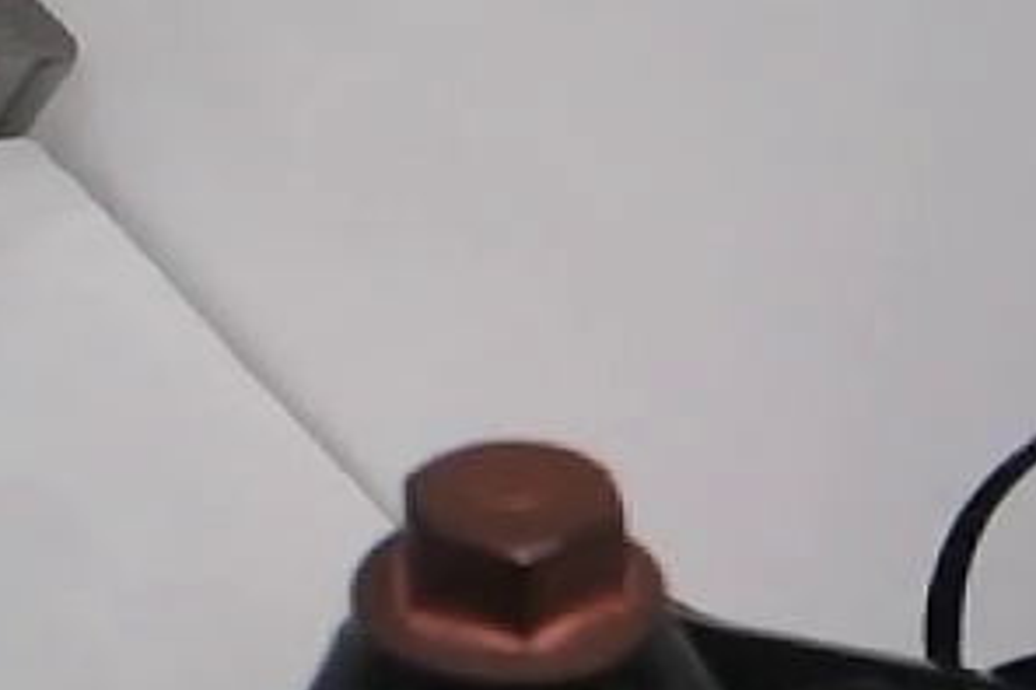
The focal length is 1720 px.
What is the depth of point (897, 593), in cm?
71.1
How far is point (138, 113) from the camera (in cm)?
83.3
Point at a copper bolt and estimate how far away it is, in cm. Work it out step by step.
Pixel: (509, 579)
Opposite edges: (365, 562), (652, 562)
Span in the image = 652 - 365 = 287 px
Physical span ~ 1.8 cm
Distance from the camera = focal length * physical span / span in the image = 1720 * 1.8 / 287 = 10.8 cm
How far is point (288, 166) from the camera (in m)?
0.801
